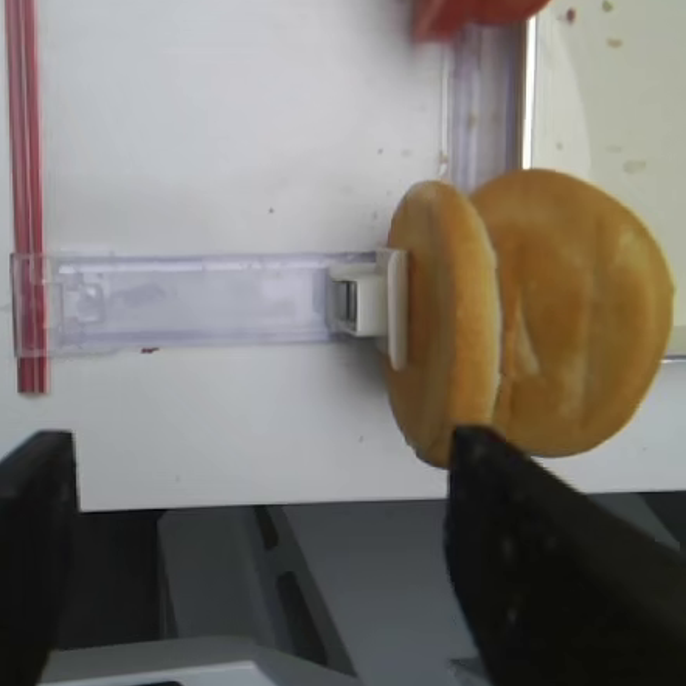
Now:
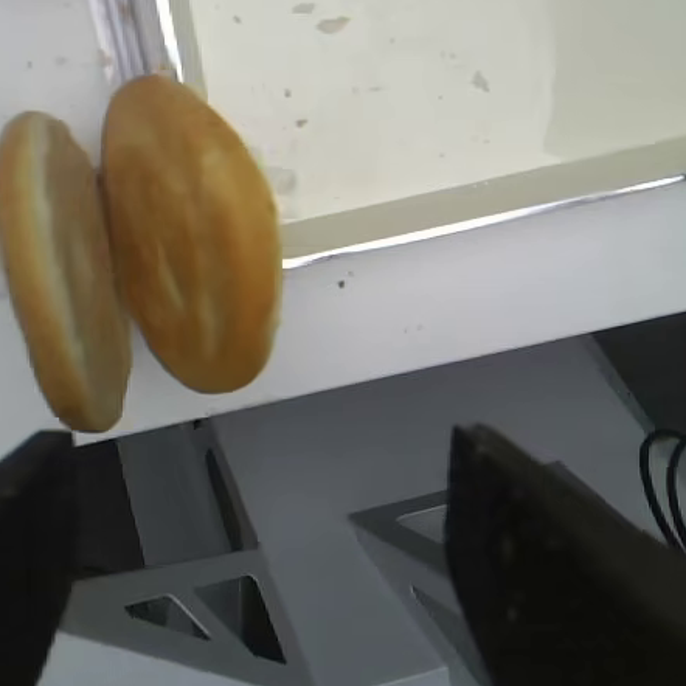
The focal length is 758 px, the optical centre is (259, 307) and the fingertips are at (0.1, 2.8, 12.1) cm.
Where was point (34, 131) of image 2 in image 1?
[461, 193]
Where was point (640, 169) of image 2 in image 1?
out of view
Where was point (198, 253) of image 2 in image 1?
[584, 320]
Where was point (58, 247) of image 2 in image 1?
[498, 287]
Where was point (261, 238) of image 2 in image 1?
[662, 313]
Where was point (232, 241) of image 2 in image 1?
[641, 310]
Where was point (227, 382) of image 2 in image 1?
[572, 445]
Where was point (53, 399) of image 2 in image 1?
[437, 426]
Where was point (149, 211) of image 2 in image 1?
[517, 281]
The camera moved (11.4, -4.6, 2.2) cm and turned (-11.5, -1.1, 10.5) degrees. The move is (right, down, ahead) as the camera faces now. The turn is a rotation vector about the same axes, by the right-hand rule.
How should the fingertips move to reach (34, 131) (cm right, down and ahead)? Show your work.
In image 1: (461, 193)
Lens distortion: small
Without the rotation = (461, 193) rotated by (11.5, 1.1, -10.5) degrees = (449, -9)
Disparity in x = 449 − 34 = 415 px
Pixels from centre = 449 − 259 = 190 px
Depth = (focal length × move right − pixels from centre × move ahead) / disparity = (758 × 11.4 − 190 × 2.2) / 415 = (8641.2 − 418) / 415 = 8223.2 / 415 = 19.8 cm
Right of the camera = (x − centre x) × depth / focal length = (34 − 259) × 19.8 / 758 = -5.9 cm
Down from the camera = (y − centre y) × depth / focal length = (131 − 307) × 19.8 / 758 = -4.6 cm
From the fingertips = (right, down, depth) − fingertips = (-5.9, -4.6, 19.8) − (0.1, 2.8, 12.1) = (-6.0, -7.4, 7.7) cm
Is that point where the fingertips would close? no
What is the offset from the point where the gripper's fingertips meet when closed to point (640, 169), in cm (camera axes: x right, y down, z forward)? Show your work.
In image 1: out of view, so can't triangulate
Depth ≈ 27.7 cm
Right of the camera = (x − centre x) × depth / focal length = (640 − 259) × 27.7 / 758 = 13.9 cm
Down from the camera = (y − centre y) × depth / focal length = (169 − 307) × 27.7 / 758 = -5.0 cm
From the fingertips = (right, down, depth) − fingertips = (13.9, -5.0, 27.7) − (0.1, 2.8, 12.1) = (13.8, -7.8, 15.6) cm
Is that point where the fingertips would close? no
